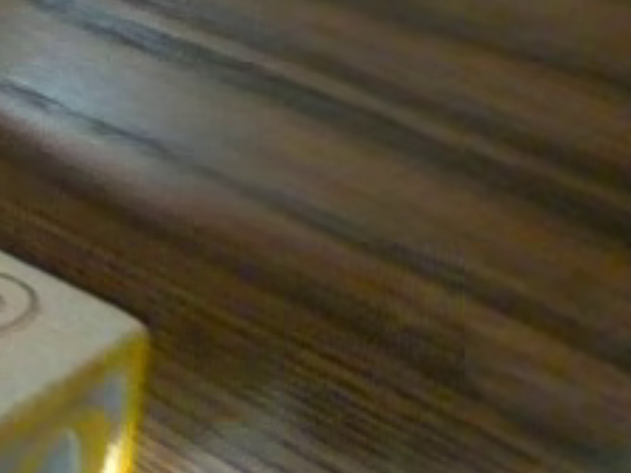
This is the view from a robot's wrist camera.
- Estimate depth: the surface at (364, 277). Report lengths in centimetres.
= 9
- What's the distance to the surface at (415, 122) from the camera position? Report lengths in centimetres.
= 8
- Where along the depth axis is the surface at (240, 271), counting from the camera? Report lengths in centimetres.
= 10
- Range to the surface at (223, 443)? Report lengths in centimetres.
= 10
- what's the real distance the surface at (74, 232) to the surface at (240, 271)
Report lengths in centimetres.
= 2
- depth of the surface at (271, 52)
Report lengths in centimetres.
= 9
